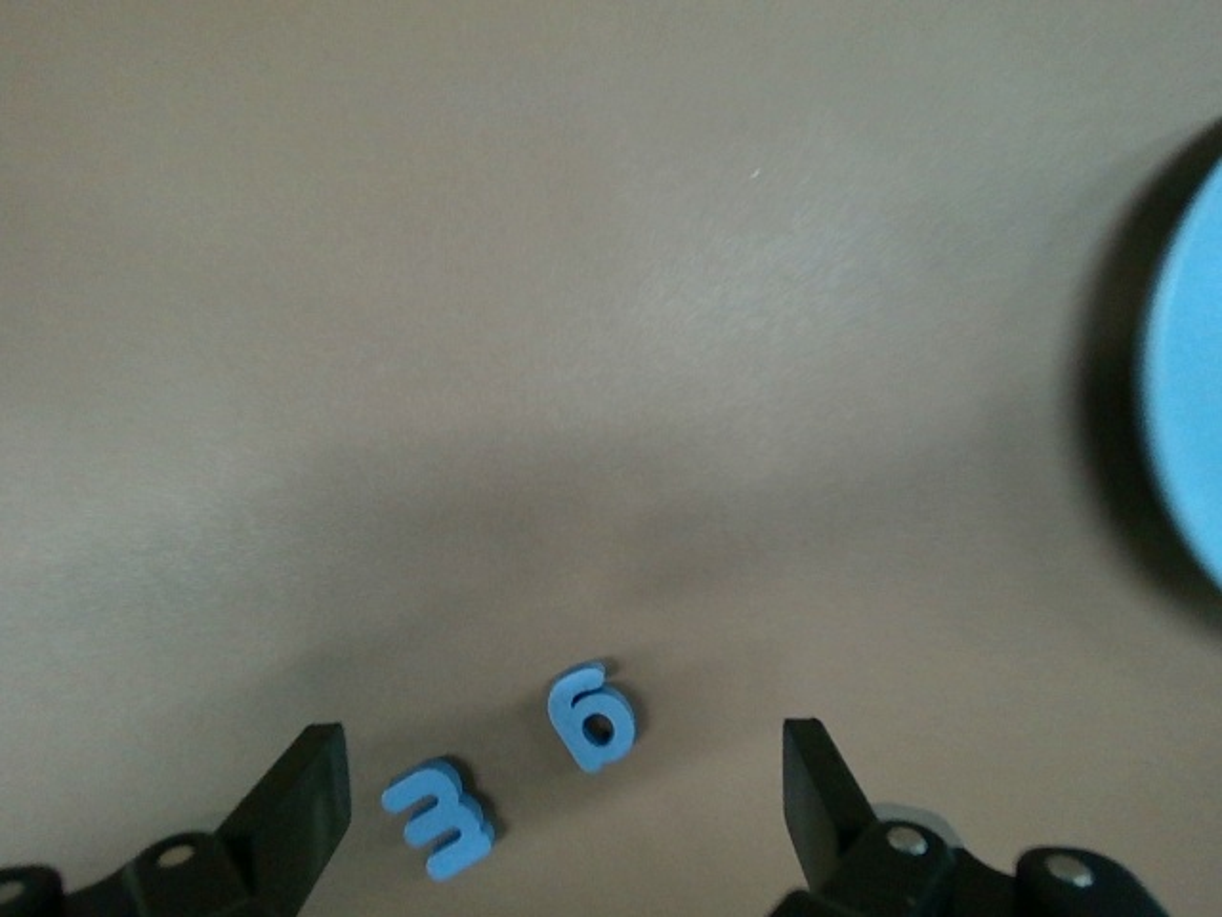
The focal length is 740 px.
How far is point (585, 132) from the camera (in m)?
0.233
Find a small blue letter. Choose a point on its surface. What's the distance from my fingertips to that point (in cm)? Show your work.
Where the fingertips would meet: pixel (566, 730), depth: about 16.4 cm
Small blue letter: pixel (434, 782), depth: about 24.0 cm
Ahead = object depth - fingertip depth = 24.0 - 16.4 = 7.6 cm
Right of the fingertips: about -4.8 cm
Down from the fingertips: about 4.5 cm
Total distance = sqrt(ahead^2 + right^2 + down^2) = sqrt(7.6^2 + (-4.8)^2 + 4.5^2) = 10.1 cm
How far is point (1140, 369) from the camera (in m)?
0.239
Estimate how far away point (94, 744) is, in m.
0.246
